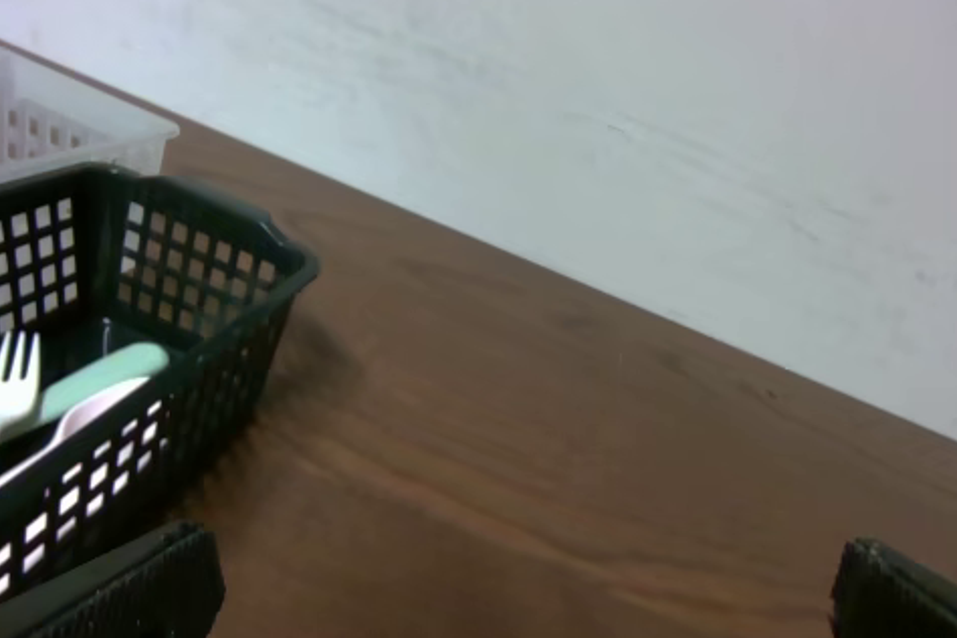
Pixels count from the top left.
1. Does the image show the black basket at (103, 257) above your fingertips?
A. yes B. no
A. yes
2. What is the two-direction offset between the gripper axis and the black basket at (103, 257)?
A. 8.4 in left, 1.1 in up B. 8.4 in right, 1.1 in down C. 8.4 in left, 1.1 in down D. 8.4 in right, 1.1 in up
C. 8.4 in left, 1.1 in down
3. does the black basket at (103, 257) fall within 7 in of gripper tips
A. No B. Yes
A. No
